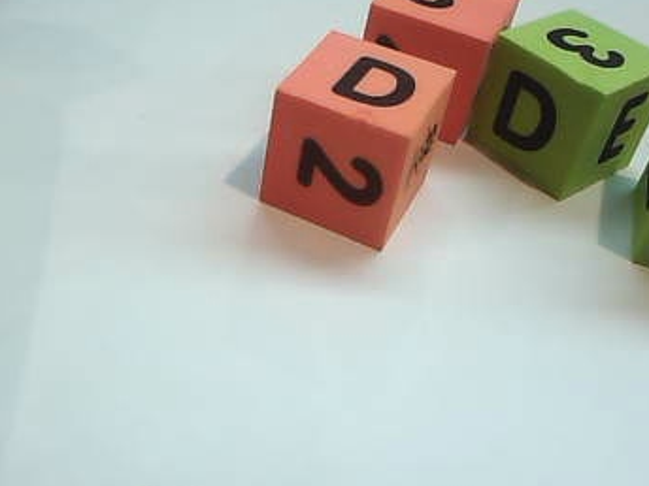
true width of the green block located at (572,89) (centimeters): 7
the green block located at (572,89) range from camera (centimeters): 32
